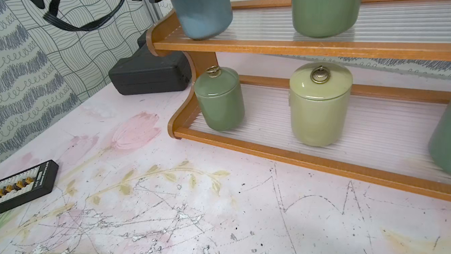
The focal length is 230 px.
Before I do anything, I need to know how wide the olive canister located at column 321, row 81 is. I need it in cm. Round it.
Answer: ~8 centimeters
